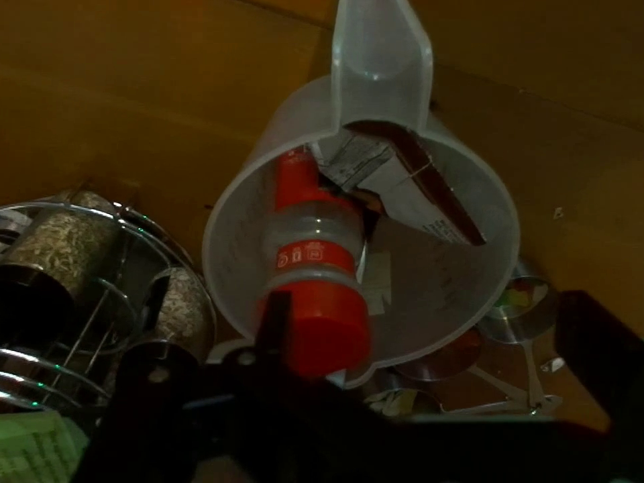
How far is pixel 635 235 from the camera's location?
0.35 metres

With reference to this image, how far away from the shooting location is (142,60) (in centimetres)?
28.7

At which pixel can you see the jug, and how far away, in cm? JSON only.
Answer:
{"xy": [439, 288], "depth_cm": 26.6}

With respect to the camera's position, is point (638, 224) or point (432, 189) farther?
point (638, 224)

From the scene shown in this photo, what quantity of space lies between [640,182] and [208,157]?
286 millimetres

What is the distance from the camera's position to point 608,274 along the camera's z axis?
36.8 centimetres

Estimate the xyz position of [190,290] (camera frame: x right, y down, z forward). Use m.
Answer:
(-0.086, 0.032, 0.324)

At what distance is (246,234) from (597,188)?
0.24 m

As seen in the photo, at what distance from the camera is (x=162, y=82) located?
293 mm

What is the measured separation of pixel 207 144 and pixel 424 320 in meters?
0.17

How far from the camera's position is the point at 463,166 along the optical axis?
19.9 cm

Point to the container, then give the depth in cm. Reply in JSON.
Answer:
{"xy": [319, 329], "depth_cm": 20.5}

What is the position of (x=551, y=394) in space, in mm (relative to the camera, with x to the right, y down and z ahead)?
(210, 140, 444)

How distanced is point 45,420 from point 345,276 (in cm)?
13.3

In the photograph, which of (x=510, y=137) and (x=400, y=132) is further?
(x=510, y=137)

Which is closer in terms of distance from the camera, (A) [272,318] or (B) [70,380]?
(A) [272,318]

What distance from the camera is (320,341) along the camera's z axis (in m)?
0.21

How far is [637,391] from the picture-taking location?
9.3 centimetres

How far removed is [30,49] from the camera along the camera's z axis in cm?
28.5
